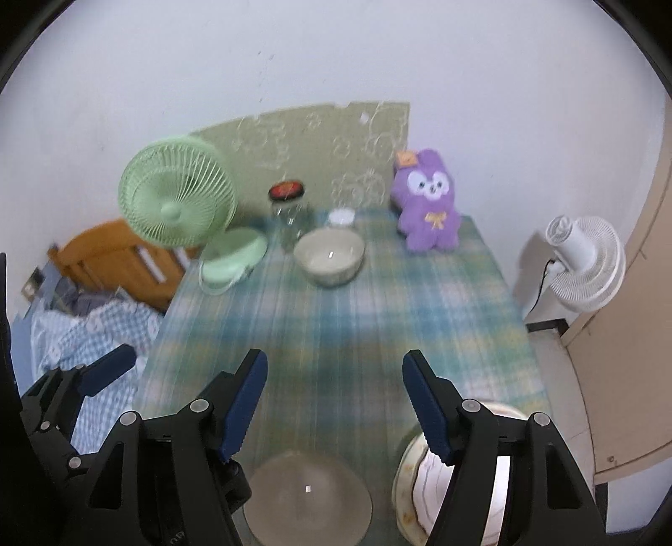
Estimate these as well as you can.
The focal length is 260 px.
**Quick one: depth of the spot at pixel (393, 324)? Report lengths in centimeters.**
41.1

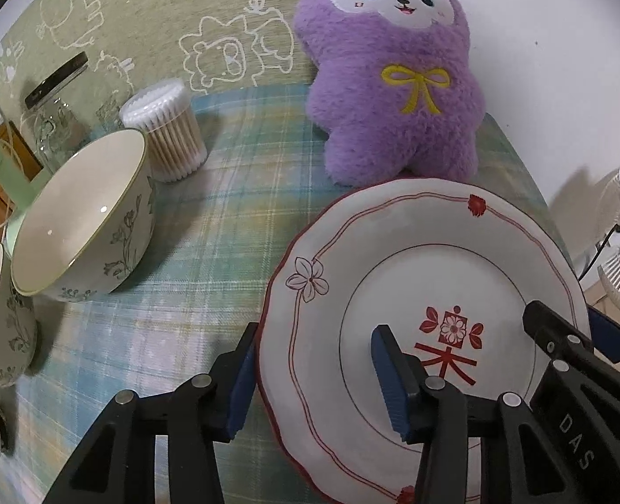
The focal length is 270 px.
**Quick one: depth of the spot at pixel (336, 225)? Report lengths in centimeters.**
13.0

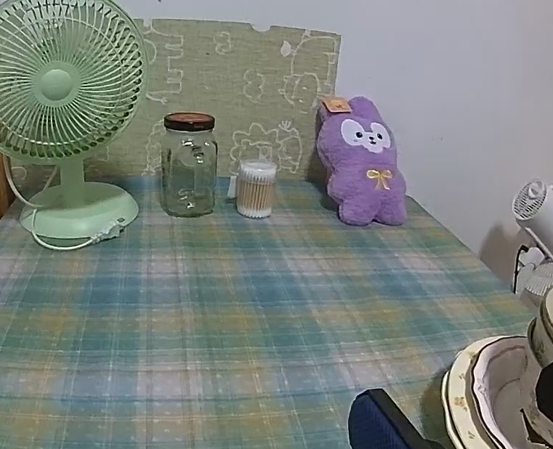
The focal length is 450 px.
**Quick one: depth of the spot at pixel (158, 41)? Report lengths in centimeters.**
65.1

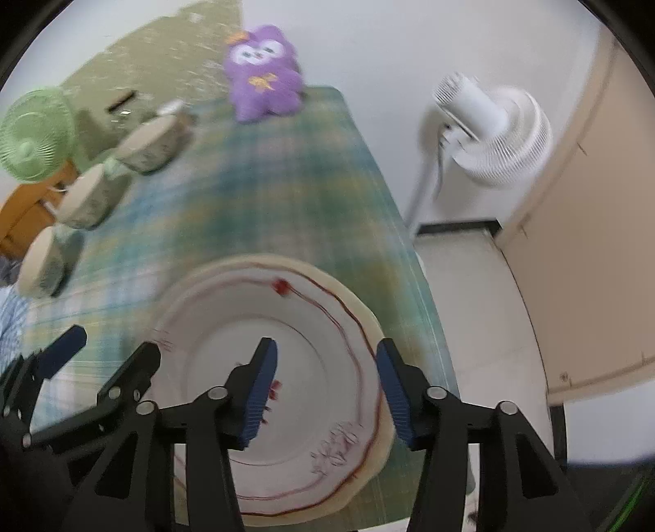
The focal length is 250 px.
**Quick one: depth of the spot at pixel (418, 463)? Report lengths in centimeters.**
15.4

